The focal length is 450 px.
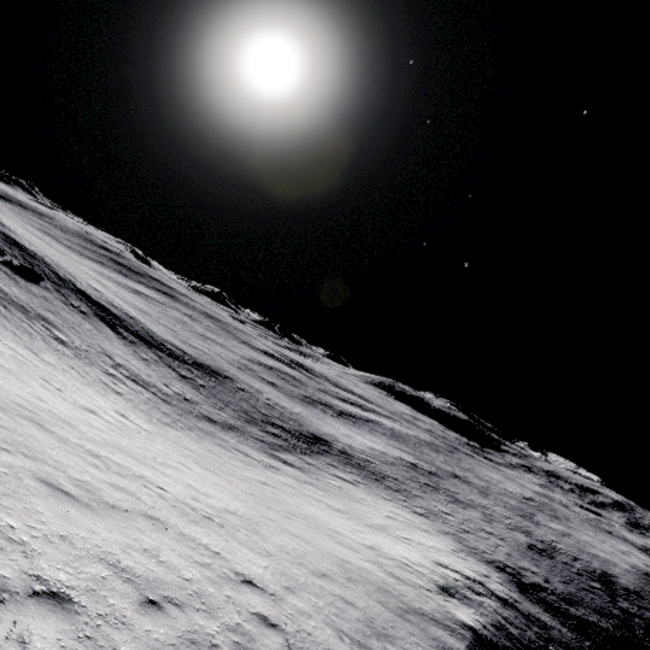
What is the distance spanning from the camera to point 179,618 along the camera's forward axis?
5728mm

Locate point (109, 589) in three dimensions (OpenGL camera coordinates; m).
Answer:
(-2.56, -3.19, -5.38)

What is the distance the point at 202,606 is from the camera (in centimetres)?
635

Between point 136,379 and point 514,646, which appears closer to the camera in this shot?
point 514,646

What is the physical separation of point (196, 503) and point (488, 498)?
5464cm

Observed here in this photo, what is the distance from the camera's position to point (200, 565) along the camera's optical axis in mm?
7616

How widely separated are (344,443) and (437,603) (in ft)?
109

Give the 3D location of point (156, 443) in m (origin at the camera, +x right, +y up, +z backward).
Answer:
(-6.56, -4.74, -17.91)

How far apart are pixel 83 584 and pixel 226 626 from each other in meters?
2.19

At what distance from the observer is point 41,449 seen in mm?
8993

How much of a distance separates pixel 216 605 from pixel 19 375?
12.1 metres

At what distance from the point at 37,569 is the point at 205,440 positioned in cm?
2145

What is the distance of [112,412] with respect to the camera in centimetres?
1901

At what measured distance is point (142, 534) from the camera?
757cm

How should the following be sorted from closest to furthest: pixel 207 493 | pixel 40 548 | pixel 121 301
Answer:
pixel 40 548, pixel 207 493, pixel 121 301

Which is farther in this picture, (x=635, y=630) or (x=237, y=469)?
(x=635, y=630)

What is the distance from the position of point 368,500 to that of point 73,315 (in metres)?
25.8

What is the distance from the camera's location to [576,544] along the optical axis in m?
52.0

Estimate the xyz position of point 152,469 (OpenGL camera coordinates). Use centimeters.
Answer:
(-484, -413, -1285)

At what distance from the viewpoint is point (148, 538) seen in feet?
24.7

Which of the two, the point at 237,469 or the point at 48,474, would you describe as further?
the point at 237,469

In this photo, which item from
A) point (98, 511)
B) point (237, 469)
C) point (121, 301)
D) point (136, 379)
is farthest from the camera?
point (121, 301)

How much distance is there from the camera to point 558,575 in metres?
37.5
